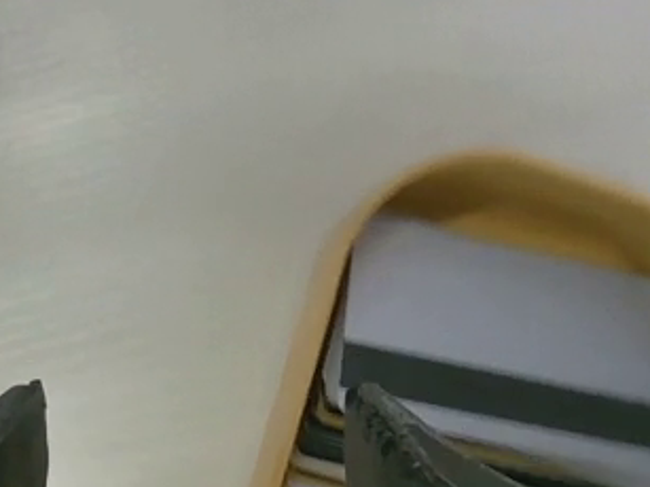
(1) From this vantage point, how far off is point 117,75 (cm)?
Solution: 25
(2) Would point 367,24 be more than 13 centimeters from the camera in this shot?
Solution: yes
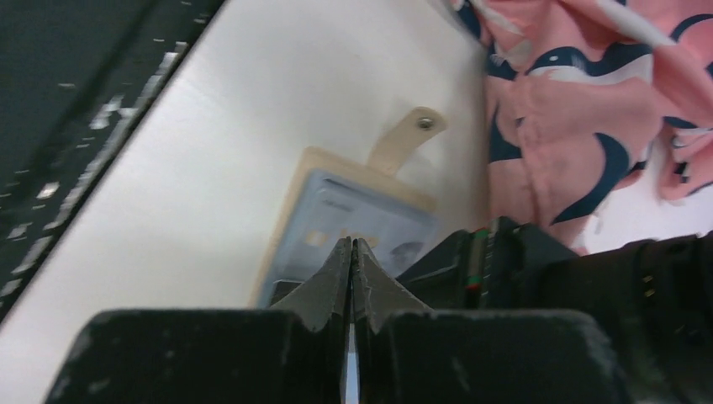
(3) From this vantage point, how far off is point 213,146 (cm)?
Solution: 18
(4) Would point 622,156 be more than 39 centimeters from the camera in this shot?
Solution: no
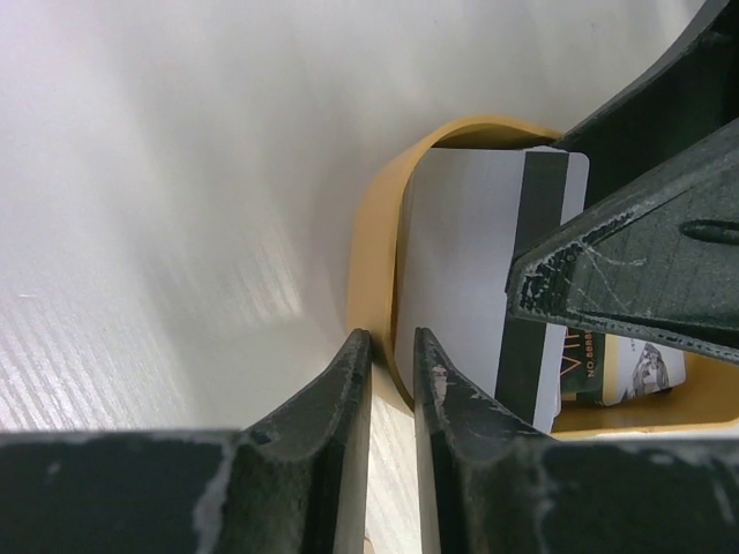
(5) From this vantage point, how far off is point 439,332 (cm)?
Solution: 16
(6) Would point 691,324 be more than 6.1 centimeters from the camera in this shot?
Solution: yes
